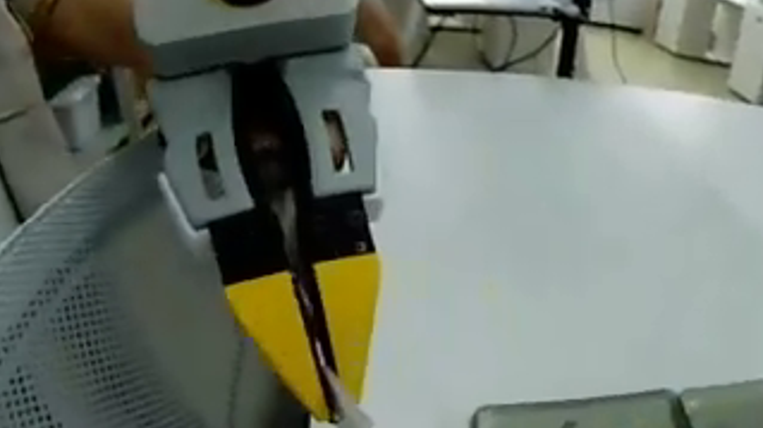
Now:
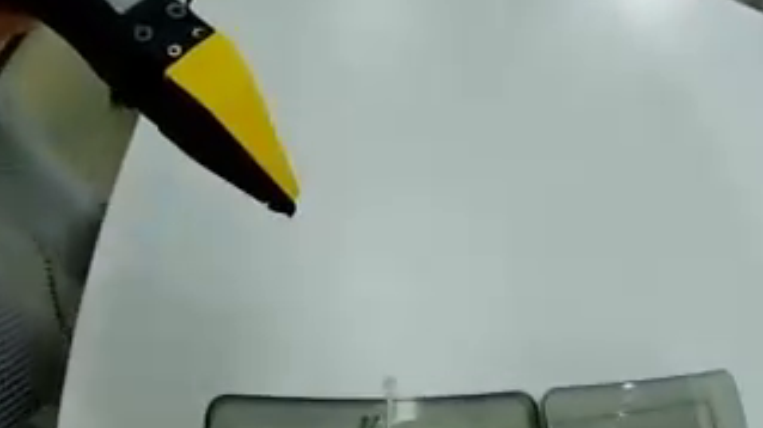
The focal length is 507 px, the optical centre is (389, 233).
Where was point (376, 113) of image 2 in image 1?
[509, 234]
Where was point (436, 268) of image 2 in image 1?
[577, 337]
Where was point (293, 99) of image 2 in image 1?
[443, 226]
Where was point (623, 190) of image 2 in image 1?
[695, 272]
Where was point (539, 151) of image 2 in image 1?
[631, 252]
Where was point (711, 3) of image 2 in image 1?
[745, 113]
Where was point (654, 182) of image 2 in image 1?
[717, 265]
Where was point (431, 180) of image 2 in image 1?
[560, 278]
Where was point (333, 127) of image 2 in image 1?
[480, 245]
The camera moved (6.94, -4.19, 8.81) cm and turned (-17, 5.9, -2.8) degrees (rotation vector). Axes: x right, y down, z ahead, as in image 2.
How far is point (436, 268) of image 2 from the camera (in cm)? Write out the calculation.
Same point in image 1: (577, 337)
Lens distortion: too large to triangulate
Depth by eye ≈ 25.7 cm
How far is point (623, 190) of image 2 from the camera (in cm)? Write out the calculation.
Same point in image 1: (695, 272)
Lens distortion: too large to triangulate
Depth by eye ≈ 31.4 cm
